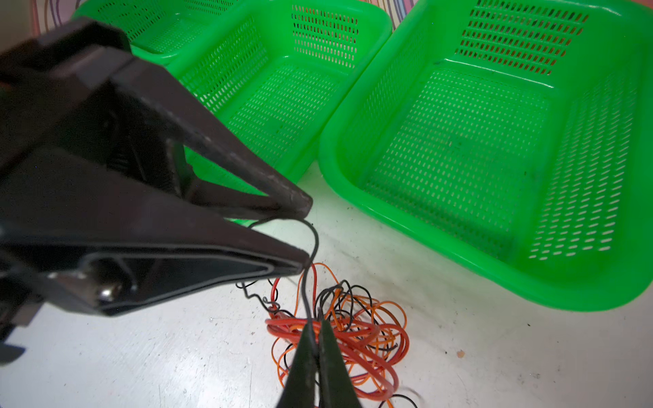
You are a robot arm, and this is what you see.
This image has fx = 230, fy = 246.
How far does the camera sit from the point at column 431, row 231? Give it in centimetres. Digits only. 18.6
How far into the scene is the point at column 103, row 286, counting from the camera? Give it in centimetres. Digits only. 7.9
I need the actual distance from the point at column 121, row 140 to the point at column 431, row 231, not the on-screen one. Give it in centimetres. Digits only. 20.0
Tell me the distance from the viewpoint to the point at column 572, row 53. Give it in centimetres. Digits only. 30.5
How much further from the lens than the point at column 121, row 140 is the point at column 458, row 247? Give it in centimetres. Digits only. 9.3
distance from camera to the point at column 412, row 58? Give it in centimetres. Digits only. 33.9
depth of the point at column 562, row 58
Give it in centimetres. Digits only. 31.4
